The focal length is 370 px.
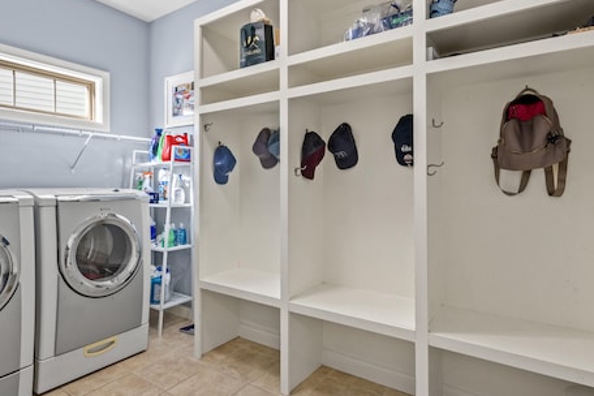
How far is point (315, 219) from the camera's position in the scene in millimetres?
2345

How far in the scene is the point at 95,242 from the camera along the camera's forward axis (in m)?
2.30

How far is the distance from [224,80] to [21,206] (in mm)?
1347

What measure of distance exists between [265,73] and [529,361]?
1.84m

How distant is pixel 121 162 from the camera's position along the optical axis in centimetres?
320

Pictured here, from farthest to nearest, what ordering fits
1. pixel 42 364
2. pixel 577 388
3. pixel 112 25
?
pixel 112 25, pixel 42 364, pixel 577 388

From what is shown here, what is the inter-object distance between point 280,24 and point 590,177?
167 cm

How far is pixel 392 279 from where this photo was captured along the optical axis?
2.21 metres

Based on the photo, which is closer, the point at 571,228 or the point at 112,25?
the point at 571,228

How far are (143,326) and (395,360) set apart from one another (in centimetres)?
165

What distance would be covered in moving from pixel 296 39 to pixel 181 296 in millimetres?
2237

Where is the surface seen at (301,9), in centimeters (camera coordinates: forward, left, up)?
(215, -2, 112)

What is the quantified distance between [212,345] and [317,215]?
1.20 meters

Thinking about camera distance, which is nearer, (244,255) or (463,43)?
(463,43)

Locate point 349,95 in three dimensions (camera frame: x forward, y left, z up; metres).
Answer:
(2.09, -0.29, 0.58)

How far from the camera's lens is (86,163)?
2.93 meters

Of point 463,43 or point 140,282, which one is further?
point 140,282

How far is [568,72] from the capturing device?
1.73m

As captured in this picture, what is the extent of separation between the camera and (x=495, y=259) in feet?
6.33

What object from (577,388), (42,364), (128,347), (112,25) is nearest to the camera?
(577,388)

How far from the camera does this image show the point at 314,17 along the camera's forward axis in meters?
2.28

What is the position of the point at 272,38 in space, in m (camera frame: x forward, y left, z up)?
(2.19, 0.15, 0.97)

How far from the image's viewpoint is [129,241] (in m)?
2.41
